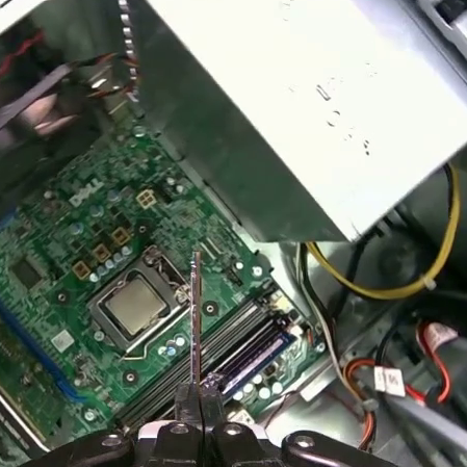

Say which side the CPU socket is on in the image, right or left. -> left
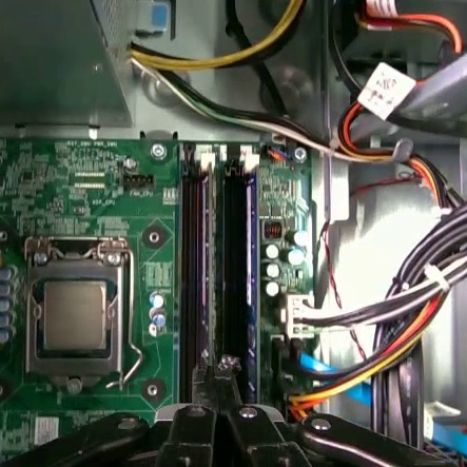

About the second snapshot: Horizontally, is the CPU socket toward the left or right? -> left
